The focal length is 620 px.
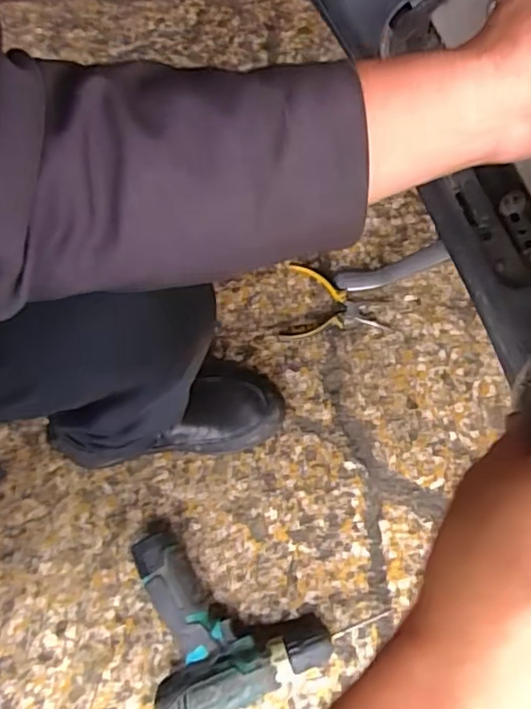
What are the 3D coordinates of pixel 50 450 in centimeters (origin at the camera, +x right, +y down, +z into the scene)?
(-26.4, 11.4, 82.8)

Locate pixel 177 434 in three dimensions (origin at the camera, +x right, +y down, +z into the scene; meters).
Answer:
(-0.095, 0.086, 0.735)

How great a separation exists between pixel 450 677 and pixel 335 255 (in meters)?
0.72

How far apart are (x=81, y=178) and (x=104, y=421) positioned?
8.26 inches

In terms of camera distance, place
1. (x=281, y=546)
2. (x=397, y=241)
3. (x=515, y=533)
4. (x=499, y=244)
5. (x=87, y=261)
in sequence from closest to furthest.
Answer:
(x=515, y=533), (x=87, y=261), (x=499, y=244), (x=281, y=546), (x=397, y=241)

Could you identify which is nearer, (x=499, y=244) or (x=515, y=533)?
(x=515, y=533)

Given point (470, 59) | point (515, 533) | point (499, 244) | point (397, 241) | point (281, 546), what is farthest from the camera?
point (397, 241)

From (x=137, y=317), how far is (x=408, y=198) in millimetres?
604

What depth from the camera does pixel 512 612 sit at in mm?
168

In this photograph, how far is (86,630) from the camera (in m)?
0.76

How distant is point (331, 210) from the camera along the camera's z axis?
290mm

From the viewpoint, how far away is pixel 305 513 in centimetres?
76.1

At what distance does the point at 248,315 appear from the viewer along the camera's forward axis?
0.84 m

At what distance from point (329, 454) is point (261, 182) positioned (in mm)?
545

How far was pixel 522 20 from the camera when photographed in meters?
0.25

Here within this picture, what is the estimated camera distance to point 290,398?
2.623ft

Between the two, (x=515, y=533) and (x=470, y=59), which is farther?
(x=470, y=59)

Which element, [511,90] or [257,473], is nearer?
[511,90]

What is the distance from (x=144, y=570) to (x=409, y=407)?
0.36 meters

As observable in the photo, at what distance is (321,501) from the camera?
763 millimetres

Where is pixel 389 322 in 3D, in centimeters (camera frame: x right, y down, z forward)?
(16.9, -4.6, 80.7)

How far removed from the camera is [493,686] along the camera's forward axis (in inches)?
6.49

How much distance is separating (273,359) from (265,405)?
0.247 feet
